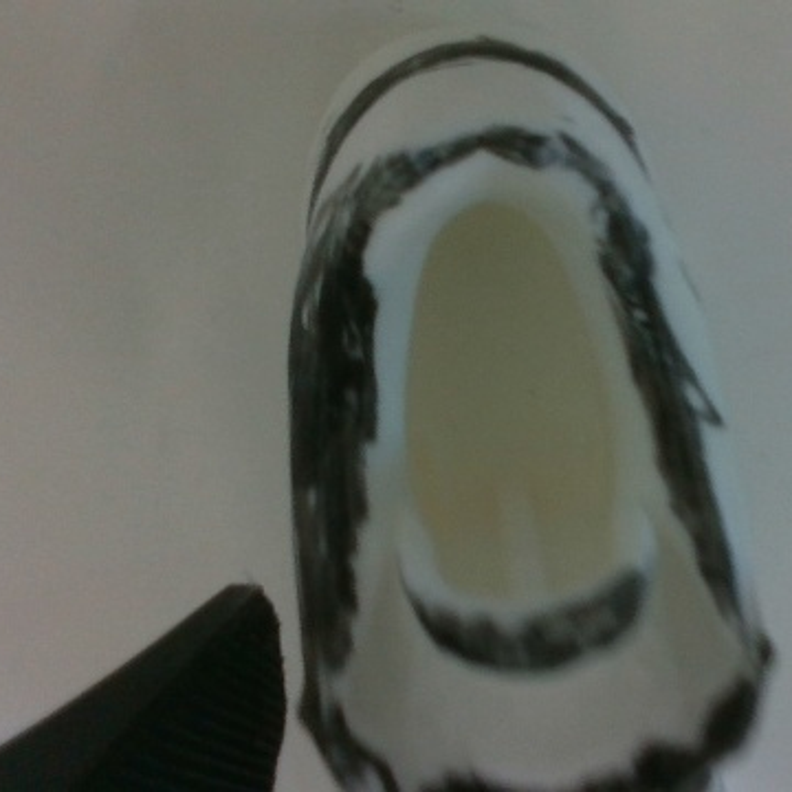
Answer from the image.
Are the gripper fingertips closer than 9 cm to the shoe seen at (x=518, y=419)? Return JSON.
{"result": true}
